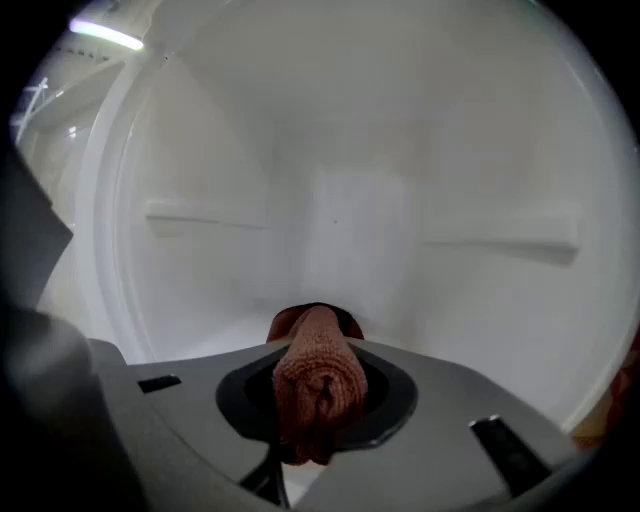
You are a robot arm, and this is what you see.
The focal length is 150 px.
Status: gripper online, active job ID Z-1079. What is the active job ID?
The active job ID is Z-1079.
The point located at x=359, y=231 — depth?
176 mm from the camera.
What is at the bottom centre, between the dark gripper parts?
It is a rolled reddish-brown cloth with a textured surface.
Guess how far the surface at x=392, y=233 is from the lens.
It's 163 mm away.
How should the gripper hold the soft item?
Pinch it firmly around the middle so that it doesn't unroll or slip.
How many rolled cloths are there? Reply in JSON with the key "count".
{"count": 1}
